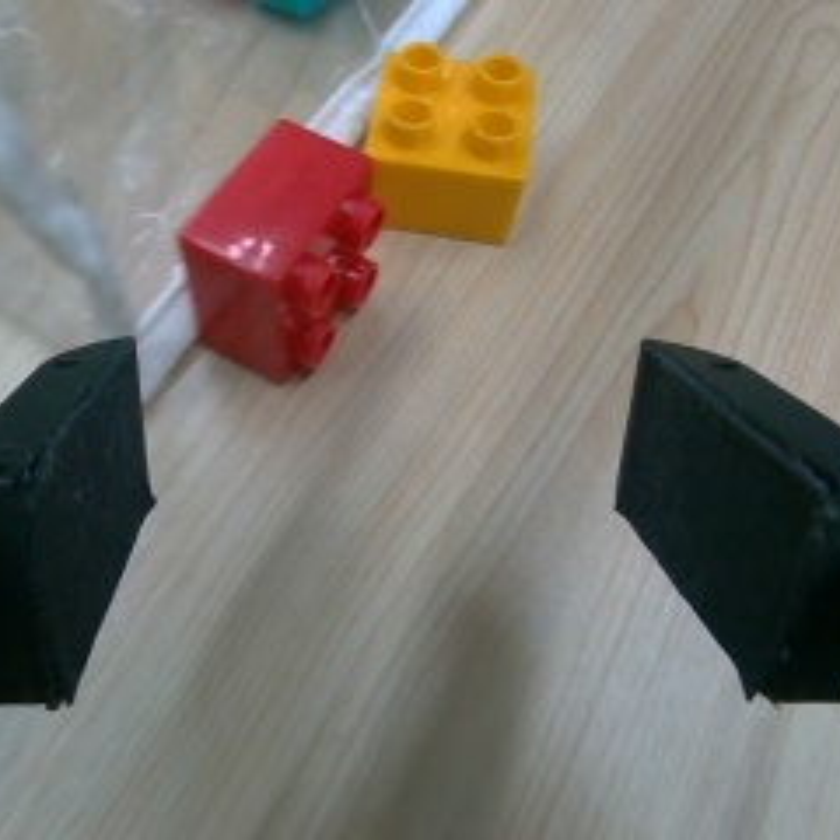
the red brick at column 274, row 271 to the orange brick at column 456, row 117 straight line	2.3 inches.
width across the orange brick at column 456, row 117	1.2 inches.
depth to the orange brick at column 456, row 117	5.9 inches.
